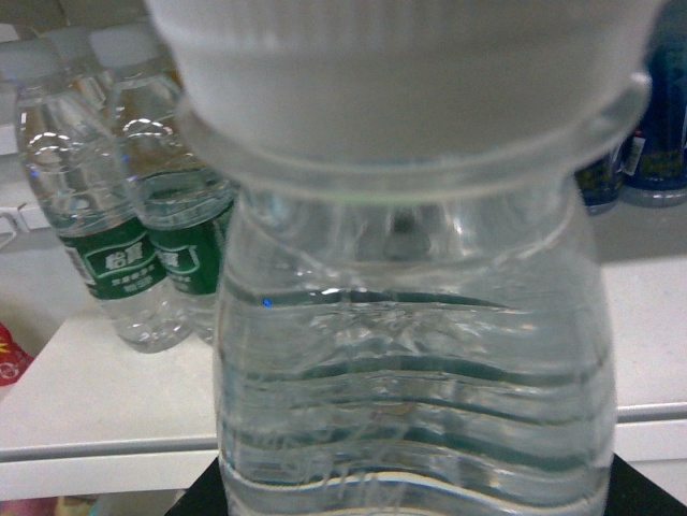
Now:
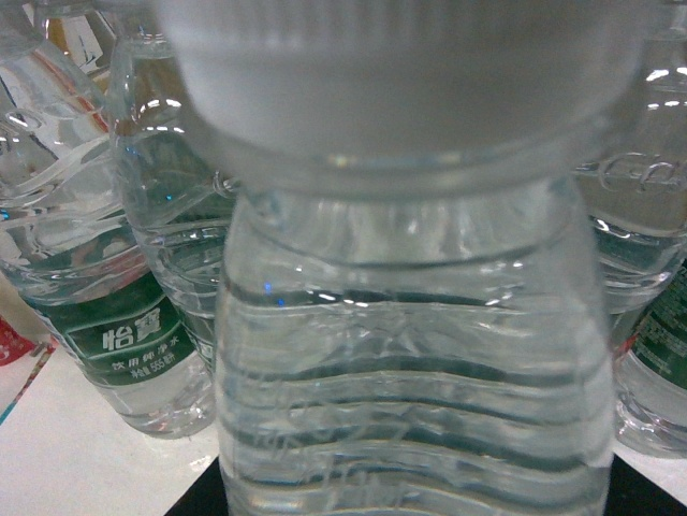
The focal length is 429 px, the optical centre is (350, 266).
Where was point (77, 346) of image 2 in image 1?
[91, 267]
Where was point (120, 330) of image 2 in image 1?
[117, 254]
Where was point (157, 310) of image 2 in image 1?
[140, 243]
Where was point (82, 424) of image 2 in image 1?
[92, 354]
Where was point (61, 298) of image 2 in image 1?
[80, 231]
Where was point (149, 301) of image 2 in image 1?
[133, 237]
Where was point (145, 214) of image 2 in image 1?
[127, 173]
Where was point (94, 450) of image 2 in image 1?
[103, 366]
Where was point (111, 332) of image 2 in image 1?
[111, 256]
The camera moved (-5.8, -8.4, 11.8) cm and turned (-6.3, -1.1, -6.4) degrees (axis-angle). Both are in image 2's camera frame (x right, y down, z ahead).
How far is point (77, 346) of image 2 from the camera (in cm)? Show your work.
Match in image 1: (91, 267)
Lens distortion: small
With the camera's turn undone = (91, 267) rotated by (6.3, 1.1, 6.4) degrees = (104, 192)
Parallax in y = 192 - 346 = -154 px
Pixels from centre = 192 - 266 = -74 px
Depth = (focal length × move down - pixels from centre × move ahead) / parallax = (429 × (-8.4) - (-74) × 11.8) / (-154) = (-3603.6 - (-873.2)) / (-154) = -2730.4 / (-154) = 17.7 cm
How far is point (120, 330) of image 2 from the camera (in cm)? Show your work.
Match in image 1: (117, 254)
Lens distortion: small
With the camera's turn undone = (117, 254) rotated by (6.3, 1.1, 6.4) degrees = (130, 181)
Parallax in y = 181 - 330 = -149 px
Pixels from centre = 181 - 266 = -85 px
Depth = (focal length × move down - pixels from centre × move ahead) / parallax = (429 × (-8.4) - (-85) × 11.8) / (-149) = (-3603.6 - (-1003)) / (-149) = -2600.6 / (-149) = 17.5 cm
